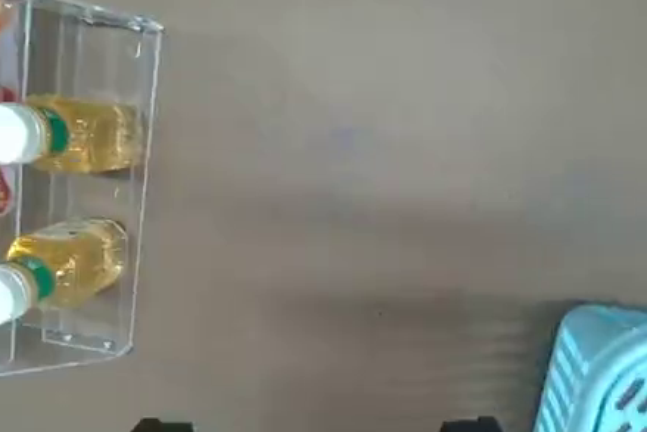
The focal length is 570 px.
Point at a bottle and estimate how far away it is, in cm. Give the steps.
Location: (59, 266)
Endpoints: (34, 232), (53, 308)
Size in the image = √((53 - 34)² + (308 - 232)²) = 78 px
Actual size ≈ 6.4 cm
Depth = focal length · actual size / size in the image = 570 · 6.4 / 78 = 46.8 cm
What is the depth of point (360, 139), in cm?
51.7
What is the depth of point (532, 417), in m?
0.562
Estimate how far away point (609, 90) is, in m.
0.499
